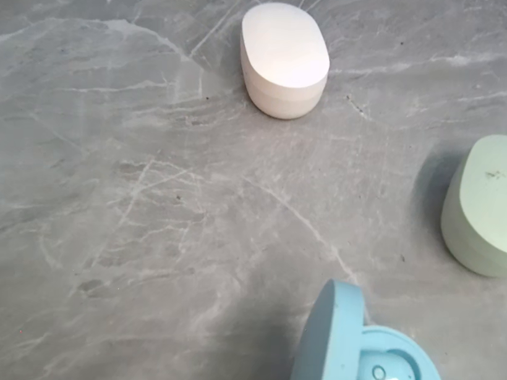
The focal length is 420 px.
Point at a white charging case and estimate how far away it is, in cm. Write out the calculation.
Position in the image: (284, 50)
Endpoints: (285, 4), (285, 118)
Span in pixels = 118 - 4 = 114 px
True span ≈ 5.8 cm
Depth = focal length * true span / span in pixels = 420 * 5.8 / 114 = 21.4 cm
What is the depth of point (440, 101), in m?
0.23
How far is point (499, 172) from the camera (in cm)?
17.1
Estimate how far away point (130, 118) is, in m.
0.20
